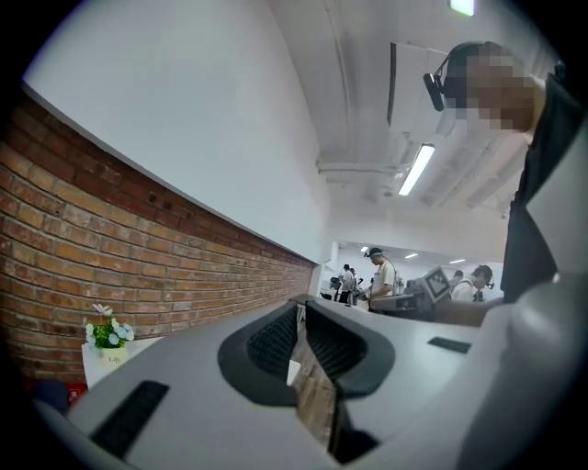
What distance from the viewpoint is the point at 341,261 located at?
481.8cm

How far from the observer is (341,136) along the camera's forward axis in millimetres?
1737

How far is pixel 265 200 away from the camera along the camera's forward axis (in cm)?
94.1

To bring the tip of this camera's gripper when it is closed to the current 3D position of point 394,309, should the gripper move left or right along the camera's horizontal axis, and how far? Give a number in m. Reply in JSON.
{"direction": "right", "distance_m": 0.212}

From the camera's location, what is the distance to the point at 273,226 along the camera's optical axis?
110.0 centimetres

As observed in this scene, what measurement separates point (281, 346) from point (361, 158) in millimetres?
2641

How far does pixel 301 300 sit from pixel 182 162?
222.1 cm

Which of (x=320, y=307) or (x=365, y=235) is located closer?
(x=320, y=307)

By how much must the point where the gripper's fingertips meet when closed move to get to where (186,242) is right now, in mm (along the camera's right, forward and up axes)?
(-562, 478, 12)

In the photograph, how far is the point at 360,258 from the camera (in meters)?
4.704

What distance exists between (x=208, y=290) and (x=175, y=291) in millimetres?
210

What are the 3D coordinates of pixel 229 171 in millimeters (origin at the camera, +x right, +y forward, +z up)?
(-336, 618, 316)

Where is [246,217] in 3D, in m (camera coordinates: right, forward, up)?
(-0.298, 0.797, 0.104)

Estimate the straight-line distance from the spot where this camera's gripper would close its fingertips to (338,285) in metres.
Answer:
4.390

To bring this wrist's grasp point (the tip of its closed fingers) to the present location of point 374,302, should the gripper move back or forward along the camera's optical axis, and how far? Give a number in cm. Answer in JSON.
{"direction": "forward", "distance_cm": 17.1}

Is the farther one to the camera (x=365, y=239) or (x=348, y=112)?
(x=365, y=239)

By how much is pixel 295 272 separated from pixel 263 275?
913mm

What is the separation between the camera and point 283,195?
1.186 metres

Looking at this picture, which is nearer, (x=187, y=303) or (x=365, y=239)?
(x=187, y=303)

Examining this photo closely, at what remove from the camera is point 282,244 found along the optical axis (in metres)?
1.289

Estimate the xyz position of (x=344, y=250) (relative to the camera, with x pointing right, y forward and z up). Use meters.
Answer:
(1.726, 4.891, -0.573)

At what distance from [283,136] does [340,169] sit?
4.149 feet

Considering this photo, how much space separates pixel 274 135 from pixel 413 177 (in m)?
2.139

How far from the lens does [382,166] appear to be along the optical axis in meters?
1.644

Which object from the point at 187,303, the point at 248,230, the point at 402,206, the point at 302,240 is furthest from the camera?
the point at 402,206

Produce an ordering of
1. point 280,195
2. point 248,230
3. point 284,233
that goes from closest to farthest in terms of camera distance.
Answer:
point 248,230 < point 280,195 < point 284,233

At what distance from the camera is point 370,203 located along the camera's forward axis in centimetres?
330.1
